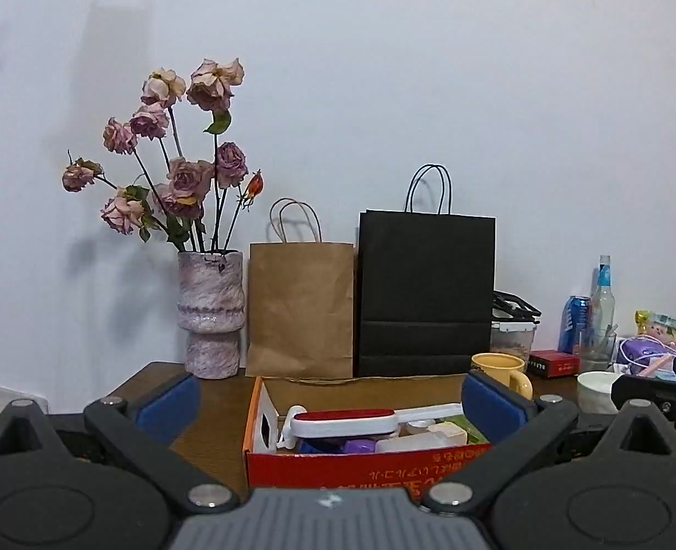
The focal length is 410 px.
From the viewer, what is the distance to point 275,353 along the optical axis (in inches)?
30.91

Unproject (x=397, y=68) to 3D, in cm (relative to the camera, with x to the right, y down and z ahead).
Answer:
(13.1, -45.1, 81.3)

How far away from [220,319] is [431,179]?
20.07 inches

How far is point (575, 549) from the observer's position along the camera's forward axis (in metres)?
0.04

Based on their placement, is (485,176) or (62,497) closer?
(62,497)

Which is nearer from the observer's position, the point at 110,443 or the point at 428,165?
the point at 110,443

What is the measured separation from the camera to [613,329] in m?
0.88

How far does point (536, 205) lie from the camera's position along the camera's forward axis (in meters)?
0.85

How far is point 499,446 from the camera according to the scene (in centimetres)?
7.4

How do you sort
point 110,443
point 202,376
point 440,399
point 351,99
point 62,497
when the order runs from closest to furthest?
point 62,497, point 110,443, point 440,399, point 202,376, point 351,99

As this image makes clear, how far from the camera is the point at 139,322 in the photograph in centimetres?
84.2

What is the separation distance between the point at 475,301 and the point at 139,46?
3.077 ft

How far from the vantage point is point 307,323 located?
78.0 cm

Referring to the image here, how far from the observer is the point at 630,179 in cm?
85.0

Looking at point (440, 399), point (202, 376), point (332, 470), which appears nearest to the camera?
point (332, 470)

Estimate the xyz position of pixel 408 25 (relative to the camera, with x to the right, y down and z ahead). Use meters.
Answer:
(0.163, -0.568, 0.804)

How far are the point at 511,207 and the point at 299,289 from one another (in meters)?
0.50

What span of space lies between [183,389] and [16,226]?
1038 mm

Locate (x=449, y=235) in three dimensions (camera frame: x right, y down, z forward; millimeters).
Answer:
(207, -72, 741)

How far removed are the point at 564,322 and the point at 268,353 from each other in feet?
2.23

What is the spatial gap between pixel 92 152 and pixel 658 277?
147.4 cm

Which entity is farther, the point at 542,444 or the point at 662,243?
the point at 662,243

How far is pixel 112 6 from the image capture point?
2.515 ft
